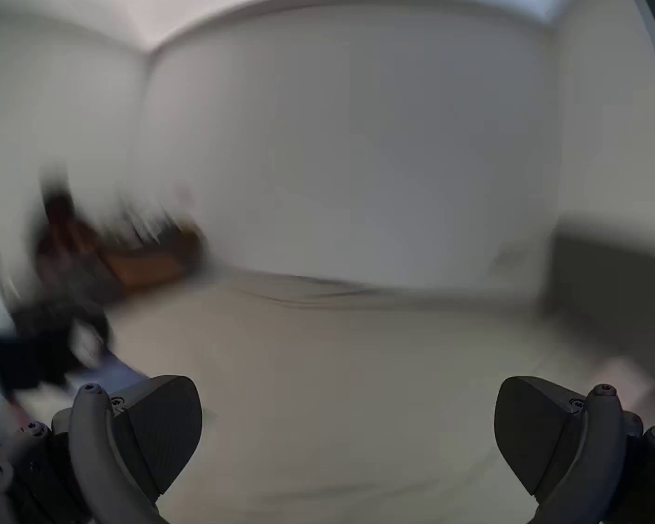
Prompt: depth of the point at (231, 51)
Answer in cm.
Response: roughly 145.2 cm

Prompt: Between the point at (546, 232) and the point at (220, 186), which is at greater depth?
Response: the point at (220, 186)

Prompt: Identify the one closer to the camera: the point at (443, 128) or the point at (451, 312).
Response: the point at (451, 312)

